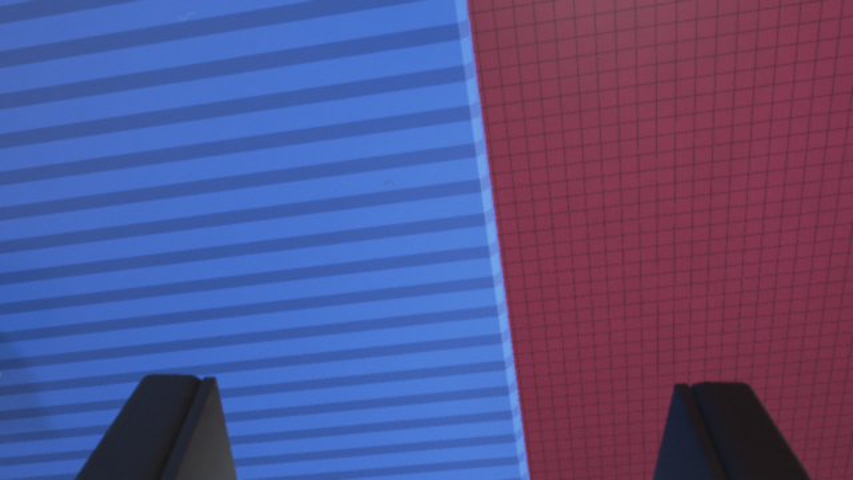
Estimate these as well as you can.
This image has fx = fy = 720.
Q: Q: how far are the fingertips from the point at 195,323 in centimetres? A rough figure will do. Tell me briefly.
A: Approximately 13 centimeters.
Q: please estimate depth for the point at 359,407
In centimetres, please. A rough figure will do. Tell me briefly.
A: Depth: 21 centimeters.
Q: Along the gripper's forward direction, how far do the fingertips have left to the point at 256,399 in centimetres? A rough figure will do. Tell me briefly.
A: 9 centimeters or so.
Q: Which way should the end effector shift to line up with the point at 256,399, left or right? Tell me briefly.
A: I'd say left.
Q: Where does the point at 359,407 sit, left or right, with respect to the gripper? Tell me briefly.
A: It's left for the point at 359,407.
